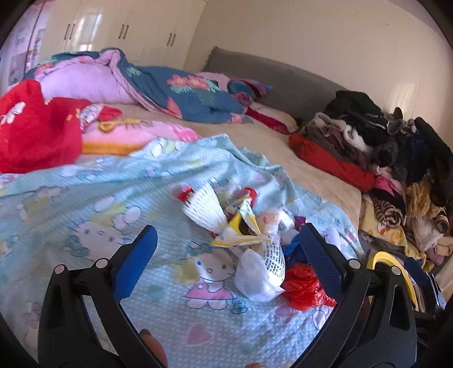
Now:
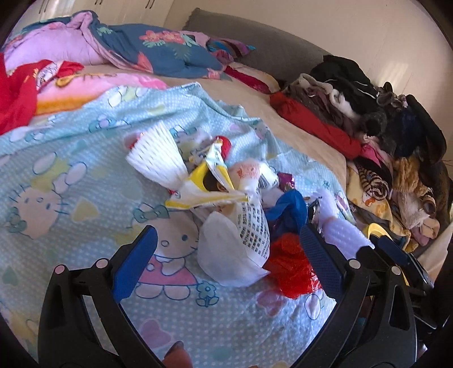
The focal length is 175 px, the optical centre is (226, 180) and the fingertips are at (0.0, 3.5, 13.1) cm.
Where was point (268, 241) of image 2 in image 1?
[284, 268]
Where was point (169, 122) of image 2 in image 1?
[205, 174]
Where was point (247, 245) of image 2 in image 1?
[269, 270]
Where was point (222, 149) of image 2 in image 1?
[251, 200]
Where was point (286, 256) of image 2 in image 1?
[297, 279]
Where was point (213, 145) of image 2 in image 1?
[244, 199]
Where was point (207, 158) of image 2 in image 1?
[240, 210]
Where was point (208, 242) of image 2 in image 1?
[244, 268]
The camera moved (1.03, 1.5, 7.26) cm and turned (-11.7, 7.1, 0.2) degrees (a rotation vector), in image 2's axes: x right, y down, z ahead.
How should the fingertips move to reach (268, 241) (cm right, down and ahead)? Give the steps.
In image 1: (284, 268)
Lens distortion: too large to triangulate
Estimated depth ≈ 14.3 cm
Right of the camera ≈ 3.7 cm
Down from the camera ≈ 5.4 cm
Offset = (right, down, depth) - fingertips = (3.7, 5.4, 14.3) - (0.0, 3.5, 13.1) = (3.7, 1.9, 1.2) cm
Is that point where the fingertips would close? no
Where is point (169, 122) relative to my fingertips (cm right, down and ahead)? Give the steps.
In image 1: (205, 174)
Lens distortion: too large to triangulate
Estimated depth ≈ 27.9 cm
Right of the camera ≈ -9.8 cm
Down from the camera ≈ -10.0 cm
Offset = (right, down, depth) - fingertips = (-9.8, -10.0, 27.9) - (0.0, 3.5, 13.1) = (-9.8, -13.5, 14.8) cm
Is that point where the fingertips would close? no
